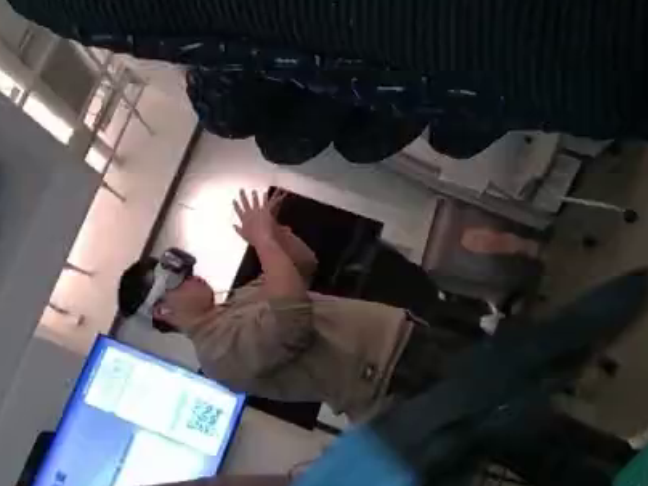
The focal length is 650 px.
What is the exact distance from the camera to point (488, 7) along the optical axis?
89 millimetres

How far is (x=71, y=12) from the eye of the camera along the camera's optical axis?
104 mm

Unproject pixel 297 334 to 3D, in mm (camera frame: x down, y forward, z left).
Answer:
(193, 1372, 57)

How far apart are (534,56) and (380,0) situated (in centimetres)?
2.3

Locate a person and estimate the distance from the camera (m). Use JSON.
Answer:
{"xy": [279, 321], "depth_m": 1.369}

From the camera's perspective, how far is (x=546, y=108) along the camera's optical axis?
95 millimetres

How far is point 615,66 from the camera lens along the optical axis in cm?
8.6

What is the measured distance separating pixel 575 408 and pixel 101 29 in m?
1.979

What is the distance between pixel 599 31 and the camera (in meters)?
0.085

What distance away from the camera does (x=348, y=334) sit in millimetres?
1417

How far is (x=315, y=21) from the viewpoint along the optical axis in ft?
0.323

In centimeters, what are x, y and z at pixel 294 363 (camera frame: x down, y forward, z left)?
(26.2, 141.9, 6.6)

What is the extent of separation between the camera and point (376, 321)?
1431 mm
